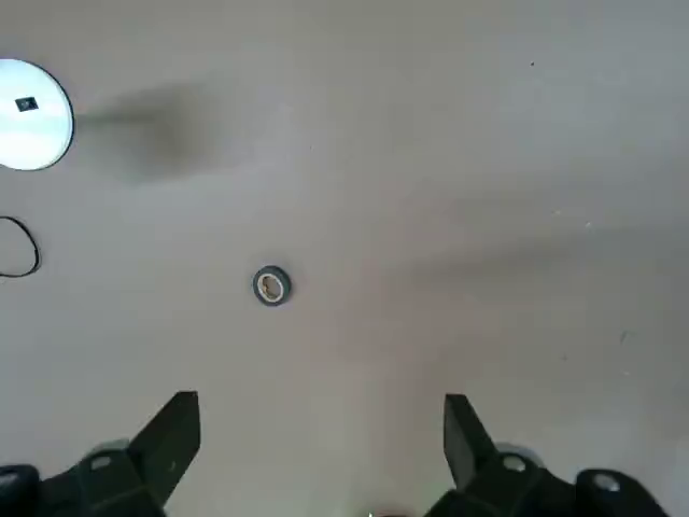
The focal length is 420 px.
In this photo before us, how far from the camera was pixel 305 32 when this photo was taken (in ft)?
1.71

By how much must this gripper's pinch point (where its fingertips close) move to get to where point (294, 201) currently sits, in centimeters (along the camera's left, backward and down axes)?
(6.2, -41.1, -13.6)

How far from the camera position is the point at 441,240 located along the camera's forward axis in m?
0.57

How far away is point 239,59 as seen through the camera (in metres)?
0.53

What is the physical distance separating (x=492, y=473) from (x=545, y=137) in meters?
0.54

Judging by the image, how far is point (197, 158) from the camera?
561 millimetres

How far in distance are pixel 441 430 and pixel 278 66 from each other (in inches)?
22.20

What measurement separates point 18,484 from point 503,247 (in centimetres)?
56.3

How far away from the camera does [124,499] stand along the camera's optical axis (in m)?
0.08

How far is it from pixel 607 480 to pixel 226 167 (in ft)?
1.80

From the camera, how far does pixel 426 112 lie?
21.13 inches

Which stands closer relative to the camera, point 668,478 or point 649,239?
point 649,239

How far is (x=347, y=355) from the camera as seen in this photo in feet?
2.00

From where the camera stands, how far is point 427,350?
23.82 inches

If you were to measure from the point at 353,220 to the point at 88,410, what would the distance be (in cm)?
51.0

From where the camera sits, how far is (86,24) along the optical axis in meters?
0.53

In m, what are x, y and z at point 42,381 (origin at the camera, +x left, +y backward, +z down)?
(0.470, -0.640, 0.182)

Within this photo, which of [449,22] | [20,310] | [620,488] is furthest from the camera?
[20,310]

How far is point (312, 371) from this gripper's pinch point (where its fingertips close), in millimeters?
476

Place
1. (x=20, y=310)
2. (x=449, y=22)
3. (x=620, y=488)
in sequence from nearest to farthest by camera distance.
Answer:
(x=620, y=488)
(x=449, y=22)
(x=20, y=310)

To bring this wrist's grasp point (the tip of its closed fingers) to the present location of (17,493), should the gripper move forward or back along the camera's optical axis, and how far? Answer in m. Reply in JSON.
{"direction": "back", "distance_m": 0.067}

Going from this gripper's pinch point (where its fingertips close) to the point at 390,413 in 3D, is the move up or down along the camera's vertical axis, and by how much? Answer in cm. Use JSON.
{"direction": "down", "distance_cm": 17.3}

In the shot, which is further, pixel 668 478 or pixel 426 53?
pixel 668 478

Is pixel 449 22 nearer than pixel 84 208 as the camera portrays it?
Yes

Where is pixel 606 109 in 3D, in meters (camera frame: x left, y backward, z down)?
(-0.332, -0.527, -0.198)

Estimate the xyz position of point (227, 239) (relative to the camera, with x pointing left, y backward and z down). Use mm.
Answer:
(165, -582, -35)

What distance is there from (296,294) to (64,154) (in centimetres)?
37.2
